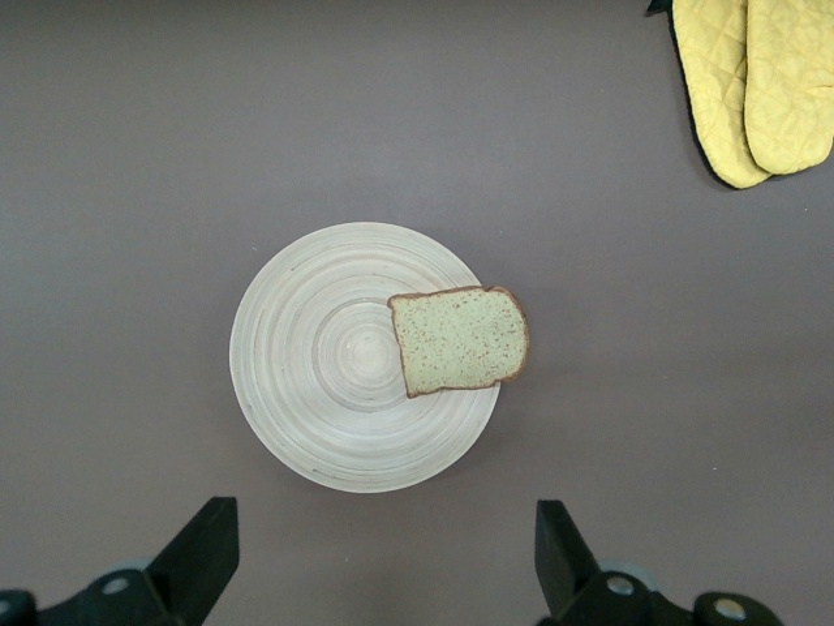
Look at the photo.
Edge to edge, how wide is the bread @ (461, 338)? Round it. Say it as you would aloud.
Fourteen centimetres.
Need depth of the plate @ (314, 351) from the camera. Round it. Say it as you would aloud.
Fifty-eight centimetres.
For this image, determine the depth of the bread @ (461, 338). Round it. Say it as you would aloud.
Fifty-three centimetres.
